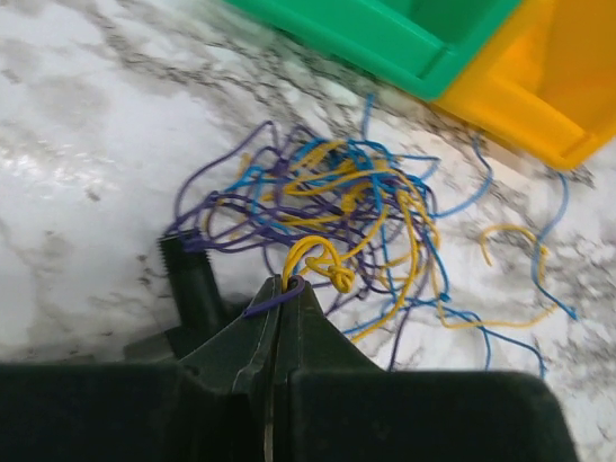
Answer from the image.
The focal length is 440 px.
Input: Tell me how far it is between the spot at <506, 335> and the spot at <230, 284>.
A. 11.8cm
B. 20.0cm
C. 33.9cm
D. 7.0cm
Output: B. 20.0cm
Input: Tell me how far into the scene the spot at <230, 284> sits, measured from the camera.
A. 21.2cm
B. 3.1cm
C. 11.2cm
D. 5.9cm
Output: A. 21.2cm
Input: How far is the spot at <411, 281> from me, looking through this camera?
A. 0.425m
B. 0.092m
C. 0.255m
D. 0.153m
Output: C. 0.255m
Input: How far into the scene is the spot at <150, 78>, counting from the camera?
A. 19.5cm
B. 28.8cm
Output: A. 19.5cm
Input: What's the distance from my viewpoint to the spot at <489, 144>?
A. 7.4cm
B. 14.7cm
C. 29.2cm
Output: C. 29.2cm
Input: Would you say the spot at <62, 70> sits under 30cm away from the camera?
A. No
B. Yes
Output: B. Yes
